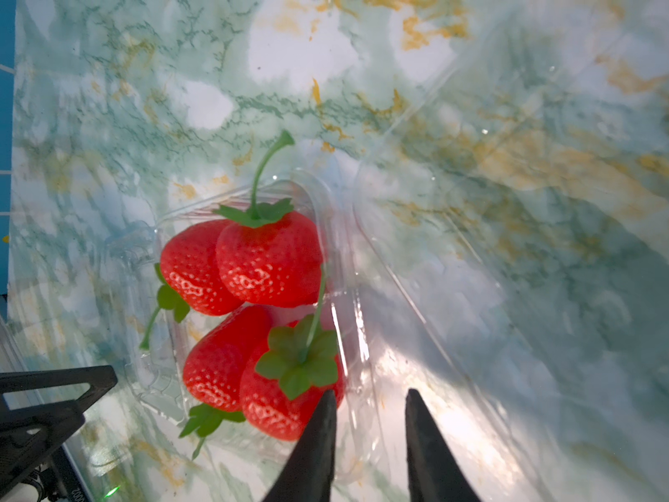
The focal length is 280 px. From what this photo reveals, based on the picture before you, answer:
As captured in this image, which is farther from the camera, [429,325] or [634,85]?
[429,325]

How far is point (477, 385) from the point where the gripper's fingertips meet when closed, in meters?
0.040

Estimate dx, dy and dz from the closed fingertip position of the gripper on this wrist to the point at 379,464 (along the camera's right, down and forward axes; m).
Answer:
(0.009, 0.036, 0.025)

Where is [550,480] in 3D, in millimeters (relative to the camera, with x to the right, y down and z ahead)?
(71, 70, 86)

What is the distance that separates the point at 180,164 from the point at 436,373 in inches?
6.62

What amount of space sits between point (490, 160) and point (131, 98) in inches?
8.46

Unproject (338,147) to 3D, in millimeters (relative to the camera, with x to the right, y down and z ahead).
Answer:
(2, -39, 114)

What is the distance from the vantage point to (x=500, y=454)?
9.3 cm

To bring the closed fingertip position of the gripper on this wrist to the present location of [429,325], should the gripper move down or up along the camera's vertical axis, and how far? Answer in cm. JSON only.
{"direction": "up", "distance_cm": 2.3}

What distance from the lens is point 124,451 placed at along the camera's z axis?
269 mm

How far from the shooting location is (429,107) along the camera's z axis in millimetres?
93

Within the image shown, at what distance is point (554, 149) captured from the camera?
76 millimetres

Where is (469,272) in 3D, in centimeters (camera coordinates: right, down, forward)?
(4.7, 0.7, 9.2)

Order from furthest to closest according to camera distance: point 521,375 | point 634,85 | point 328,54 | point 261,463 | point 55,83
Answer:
1. point 55,83
2. point 261,463
3. point 328,54
4. point 521,375
5. point 634,85

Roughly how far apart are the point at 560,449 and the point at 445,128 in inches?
4.10

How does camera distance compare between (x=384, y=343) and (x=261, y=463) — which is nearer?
(x=384, y=343)

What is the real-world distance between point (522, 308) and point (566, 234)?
0.025 meters

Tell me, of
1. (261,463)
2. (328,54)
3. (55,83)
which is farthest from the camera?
(55,83)

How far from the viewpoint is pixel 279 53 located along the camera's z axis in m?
0.124

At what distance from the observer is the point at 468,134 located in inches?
3.45

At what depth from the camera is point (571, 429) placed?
0.081 meters

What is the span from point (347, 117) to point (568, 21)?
0.072 meters

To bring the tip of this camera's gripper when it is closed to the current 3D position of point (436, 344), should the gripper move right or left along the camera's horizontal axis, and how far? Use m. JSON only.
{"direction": "right", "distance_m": 0.028}

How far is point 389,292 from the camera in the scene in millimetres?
109

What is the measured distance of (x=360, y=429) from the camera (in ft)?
0.404

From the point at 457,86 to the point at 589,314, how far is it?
78 mm
